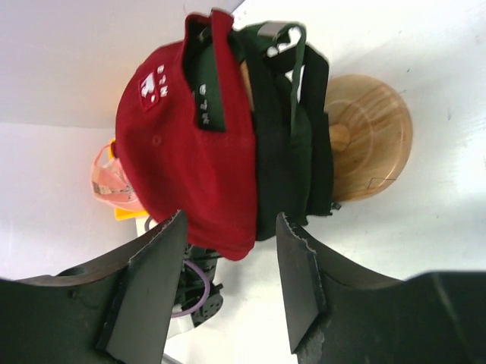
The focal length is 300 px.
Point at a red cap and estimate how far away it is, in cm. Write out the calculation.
Pixel: (181, 166)
Opposite edges: (167, 45), (201, 247)
Span in the image = sqrt((201 - 167)^2 + (247 - 45)^2) = 205 px
Actual span: about 16.2 cm
Depth = focal length * actual span / span in the image = 300 * 16.2 / 205 = 23.7 cm
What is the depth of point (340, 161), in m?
0.354
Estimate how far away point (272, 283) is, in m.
0.498
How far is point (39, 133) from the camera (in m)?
0.879
